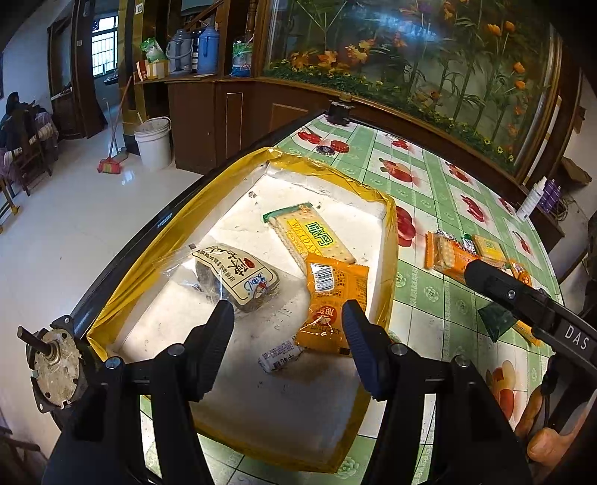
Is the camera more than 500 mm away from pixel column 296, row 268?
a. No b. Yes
a.
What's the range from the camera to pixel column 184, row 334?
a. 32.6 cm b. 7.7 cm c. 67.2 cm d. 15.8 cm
d.
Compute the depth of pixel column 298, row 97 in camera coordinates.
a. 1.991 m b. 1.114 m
b.
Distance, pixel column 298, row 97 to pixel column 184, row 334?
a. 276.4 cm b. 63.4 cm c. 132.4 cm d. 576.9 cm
c.
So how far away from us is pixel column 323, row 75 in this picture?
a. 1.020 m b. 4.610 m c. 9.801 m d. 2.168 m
a.
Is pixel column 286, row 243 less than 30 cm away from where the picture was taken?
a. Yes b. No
a.
